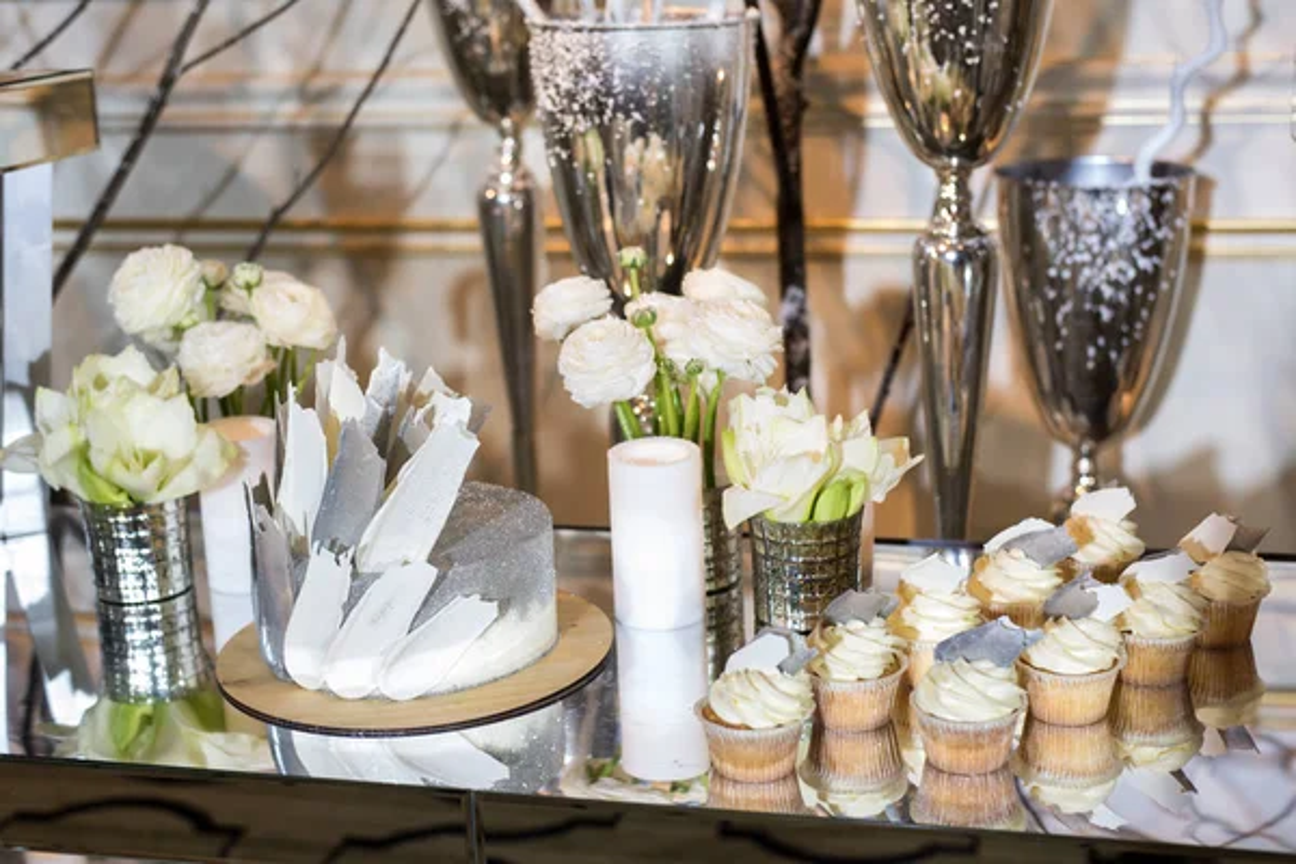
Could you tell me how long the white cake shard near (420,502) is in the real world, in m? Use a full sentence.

The maximum extent of the white cake shard near (420,502) is roughly 0.1 meters.

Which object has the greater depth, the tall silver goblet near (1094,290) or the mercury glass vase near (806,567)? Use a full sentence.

Of the tall silver goblet near (1094,290) and the mercury glass vase near (806,567), the camera is farther from the tall silver goblet.

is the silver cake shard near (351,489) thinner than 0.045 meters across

yes

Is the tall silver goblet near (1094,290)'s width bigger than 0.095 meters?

yes

